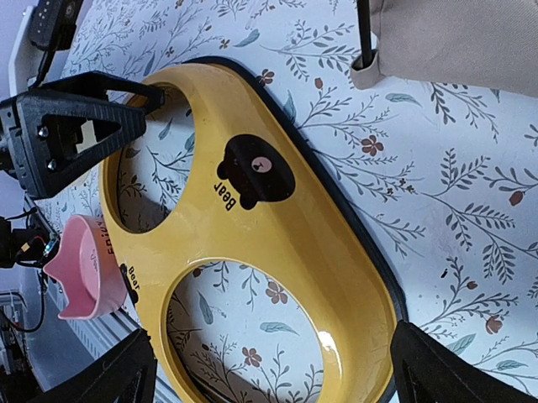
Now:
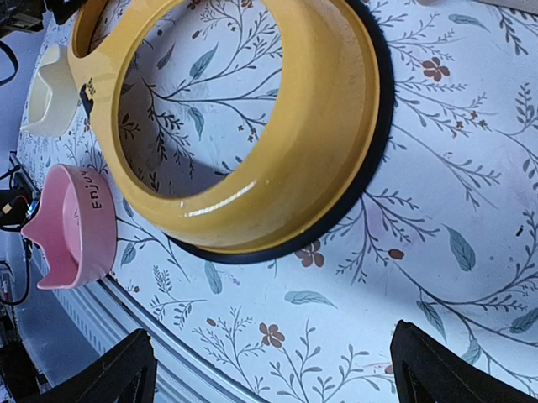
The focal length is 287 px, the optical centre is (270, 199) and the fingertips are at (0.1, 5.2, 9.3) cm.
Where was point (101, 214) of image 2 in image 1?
[114, 259]
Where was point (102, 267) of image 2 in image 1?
[115, 302]
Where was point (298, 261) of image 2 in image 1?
[268, 299]
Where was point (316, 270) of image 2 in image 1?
[282, 306]
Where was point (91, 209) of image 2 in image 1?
[106, 254]
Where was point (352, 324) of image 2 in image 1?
[311, 348]
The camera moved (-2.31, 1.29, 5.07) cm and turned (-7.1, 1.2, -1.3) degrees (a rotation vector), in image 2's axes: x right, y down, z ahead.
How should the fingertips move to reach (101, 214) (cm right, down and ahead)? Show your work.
In image 1: (114, 259)
Lens distortion: too large to triangulate
Depth by eye ≈ 22.7 cm
Right of the camera ≈ -15.2 cm
Down from the camera ≈ 1.4 cm
Offset = (right, down, depth) - fingertips = (-15.2, 1.4, 22.7) - (0.1, 5.2, 9.3) = (-15.3, -3.8, 13.4) cm
If I closed now, would that point be between the fingertips? no
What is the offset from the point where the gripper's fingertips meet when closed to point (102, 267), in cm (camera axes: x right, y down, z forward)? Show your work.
In image 1: (115, 302)
Lens distortion: too large to triangulate
Depth by eye ≈ 23.9 cm
Right of the camera ≈ -16.2 cm
Down from the camera ≈ 6.5 cm
Offset = (right, down, depth) - fingertips = (-16.2, 6.5, 23.9) - (0.1, 5.2, 9.3) = (-16.3, 1.3, 14.6) cm
If I closed now, would that point be between the fingertips? no
